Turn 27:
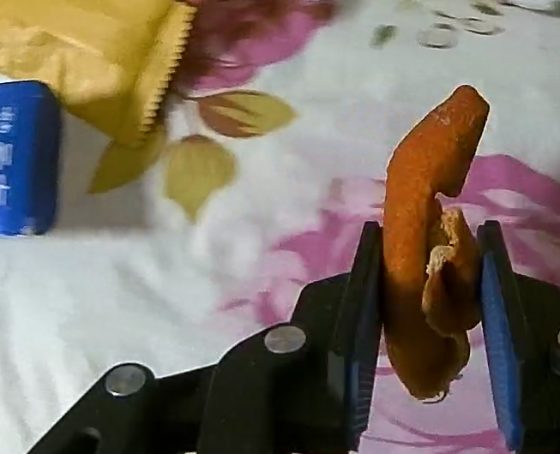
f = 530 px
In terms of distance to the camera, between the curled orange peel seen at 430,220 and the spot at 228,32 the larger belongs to the spot at 228,32.
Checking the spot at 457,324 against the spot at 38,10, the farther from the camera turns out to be the spot at 38,10.
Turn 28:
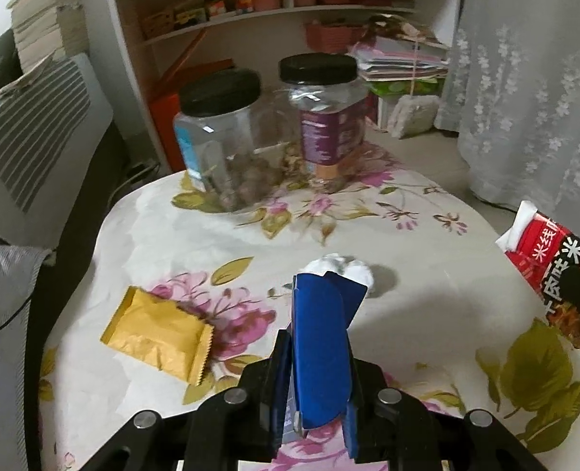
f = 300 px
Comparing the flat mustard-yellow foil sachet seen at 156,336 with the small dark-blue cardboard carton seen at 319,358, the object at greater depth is the flat mustard-yellow foil sachet.
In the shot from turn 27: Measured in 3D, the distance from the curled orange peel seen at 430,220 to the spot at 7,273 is eighteen centimetres.
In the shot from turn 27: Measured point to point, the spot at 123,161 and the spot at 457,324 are fifteen centimetres apart.
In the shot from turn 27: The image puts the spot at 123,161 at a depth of twenty centimetres.
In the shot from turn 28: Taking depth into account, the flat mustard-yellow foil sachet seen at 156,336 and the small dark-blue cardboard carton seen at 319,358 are twenty-three centimetres apart.
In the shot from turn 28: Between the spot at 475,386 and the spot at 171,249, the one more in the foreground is the spot at 475,386.
